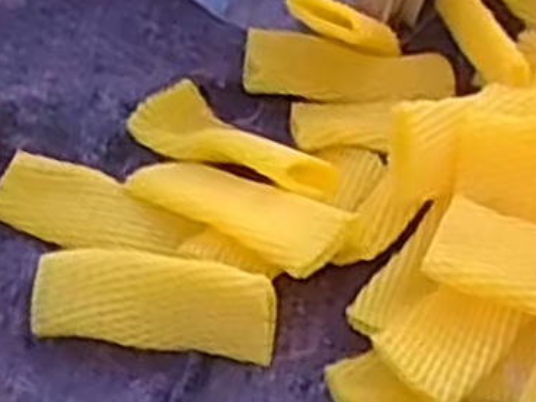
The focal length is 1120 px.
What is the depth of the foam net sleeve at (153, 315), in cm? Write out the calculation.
Opposite edges: (33, 288), (277, 319)
Actual span ~ 14.9 cm
Span in the image = sqrt((277 - 33)**2 + (319 - 288)**2) = 246 px
Distance from the camera = focal length * actual span / span in the image = 1120 * 14.9 / 246 = 67.8 cm
